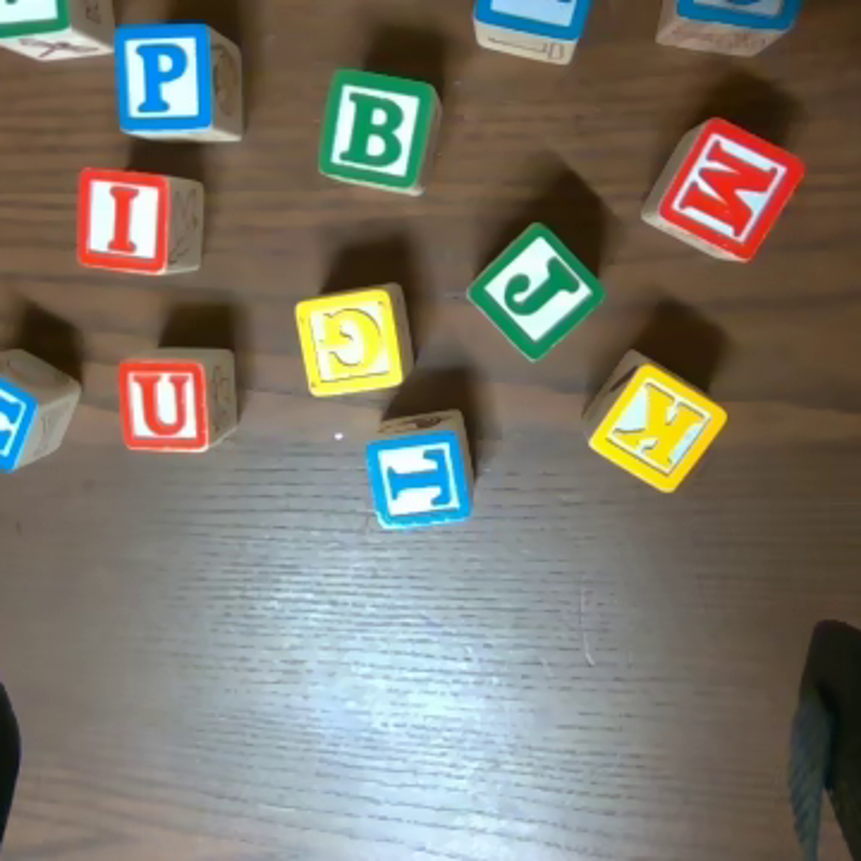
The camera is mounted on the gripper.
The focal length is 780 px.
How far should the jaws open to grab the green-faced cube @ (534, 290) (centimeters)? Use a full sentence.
The true width of the green-faced cube @ (534, 290) is 2.9 centimeters.
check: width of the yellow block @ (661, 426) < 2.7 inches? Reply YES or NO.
YES
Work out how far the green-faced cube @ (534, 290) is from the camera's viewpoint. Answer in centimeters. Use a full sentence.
The green-faced cube @ (534, 290) lies at roughly 22.9 centimeters from the camera.
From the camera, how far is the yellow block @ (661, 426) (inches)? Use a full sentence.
The yellow block @ (661, 426) lies at roughly 9.1 inches from the camera.
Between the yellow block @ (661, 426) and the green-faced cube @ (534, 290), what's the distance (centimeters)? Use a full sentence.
The distance from the yellow block @ (661, 426) to the green-faced cube @ (534, 290) is 5.6 centimeters.
